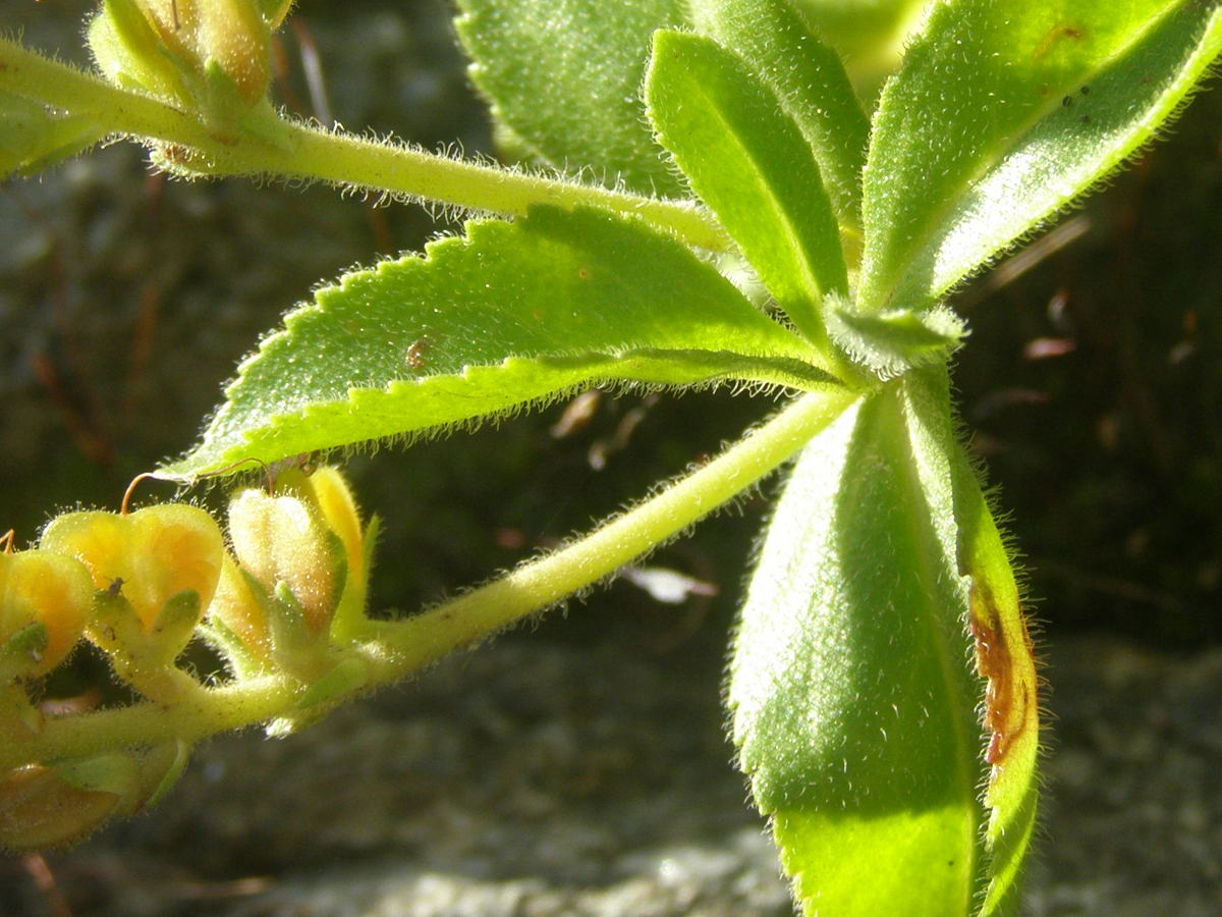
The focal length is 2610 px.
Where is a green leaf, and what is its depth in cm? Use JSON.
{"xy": [893, 706], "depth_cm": 6.4}
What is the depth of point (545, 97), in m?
0.072
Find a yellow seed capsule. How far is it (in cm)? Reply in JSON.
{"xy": [143, 574], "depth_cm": 6.1}
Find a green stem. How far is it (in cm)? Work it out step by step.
Location: (470, 609)
Opposite edges: (48, 757), (850, 398)
Span in the image = sqrt((850 - 48)^2 + (757 - 398)^2) = 879 px
Actual span ≈ 2.1 cm
Depth = focal length * actual span / span in the image = 2610 * 2.1 / 879 = 6.2 cm
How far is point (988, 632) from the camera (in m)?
0.062
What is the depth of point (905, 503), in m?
0.065
